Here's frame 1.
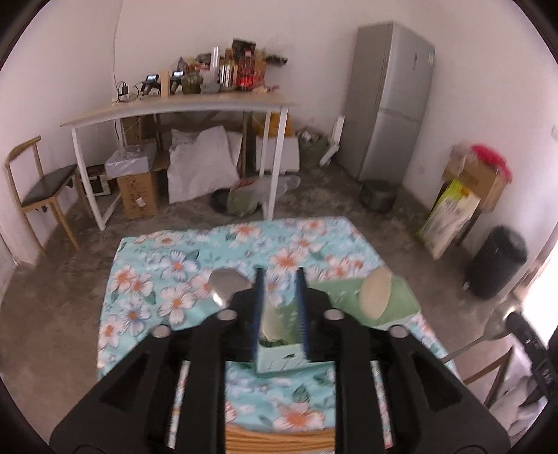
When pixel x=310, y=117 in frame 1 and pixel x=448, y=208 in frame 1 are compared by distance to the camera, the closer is pixel x=448, y=208 in frame 1.
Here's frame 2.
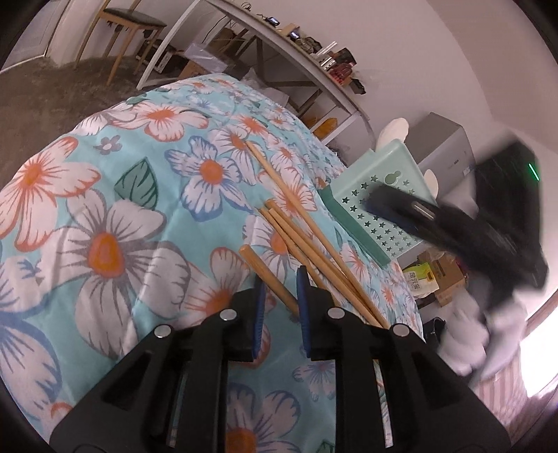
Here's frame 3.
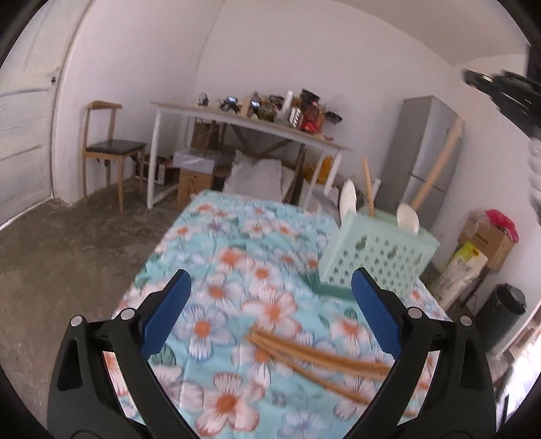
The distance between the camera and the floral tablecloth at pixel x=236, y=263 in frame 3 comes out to 0.29 m.
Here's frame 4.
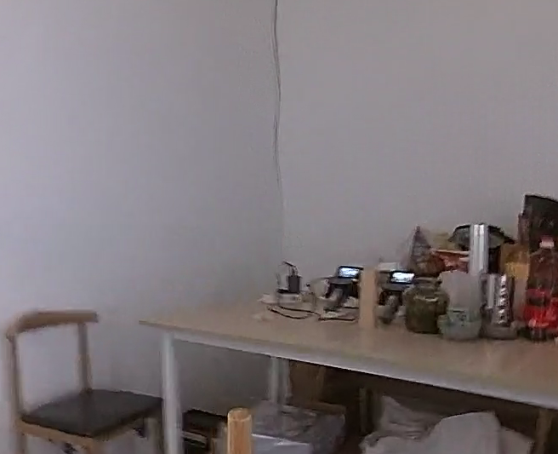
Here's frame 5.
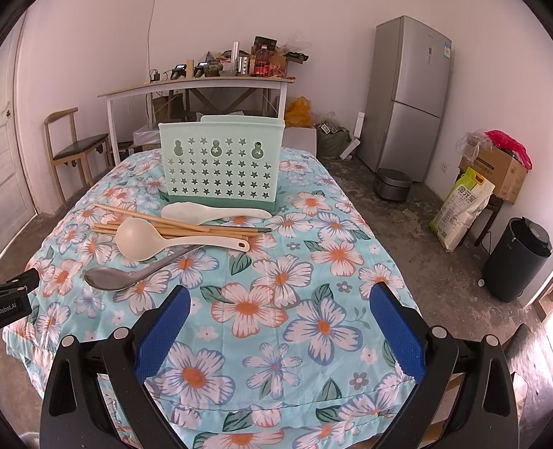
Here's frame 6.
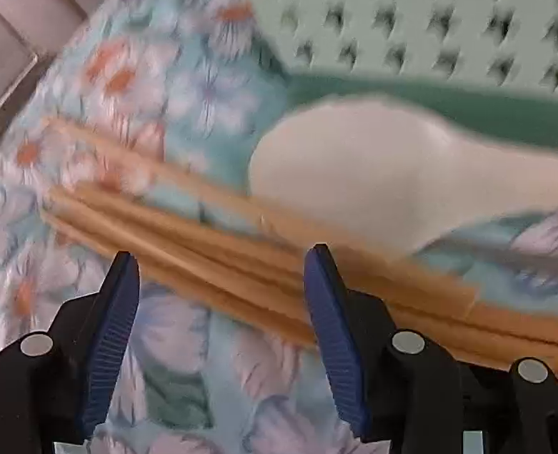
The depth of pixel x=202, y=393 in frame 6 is 0.13 m.
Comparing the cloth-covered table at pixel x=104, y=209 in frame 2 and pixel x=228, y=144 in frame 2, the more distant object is pixel x=228, y=144 in frame 2.
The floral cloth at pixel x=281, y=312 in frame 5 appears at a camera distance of 0.20 m.
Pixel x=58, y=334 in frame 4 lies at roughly 1.70 m from the camera.
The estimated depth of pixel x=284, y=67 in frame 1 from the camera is 1.65 m.
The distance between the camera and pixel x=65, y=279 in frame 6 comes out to 0.18 m.
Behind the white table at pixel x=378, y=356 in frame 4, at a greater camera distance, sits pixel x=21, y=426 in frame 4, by 0.34 m.
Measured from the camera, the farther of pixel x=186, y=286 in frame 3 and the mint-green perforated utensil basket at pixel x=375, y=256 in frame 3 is the mint-green perforated utensil basket at pixel x=375, y=256 in frame 3.
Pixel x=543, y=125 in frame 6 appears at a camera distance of 0.13 m.
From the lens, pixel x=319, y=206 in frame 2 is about 0.23 m away.
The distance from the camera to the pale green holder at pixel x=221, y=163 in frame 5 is 0.30 m.
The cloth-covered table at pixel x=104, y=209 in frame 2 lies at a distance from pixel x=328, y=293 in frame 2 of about 0.11 m.
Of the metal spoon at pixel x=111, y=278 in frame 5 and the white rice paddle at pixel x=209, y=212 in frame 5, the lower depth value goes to the metal spoon.
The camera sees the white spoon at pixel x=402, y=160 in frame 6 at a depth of 0.15 m.
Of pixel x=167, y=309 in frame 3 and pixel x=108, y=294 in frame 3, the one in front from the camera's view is pixel x=167, y=309 in frame 3.
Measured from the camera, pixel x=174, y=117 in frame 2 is 0.13 m away.
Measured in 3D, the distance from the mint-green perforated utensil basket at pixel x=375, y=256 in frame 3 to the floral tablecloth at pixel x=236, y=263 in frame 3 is 0.20 m.
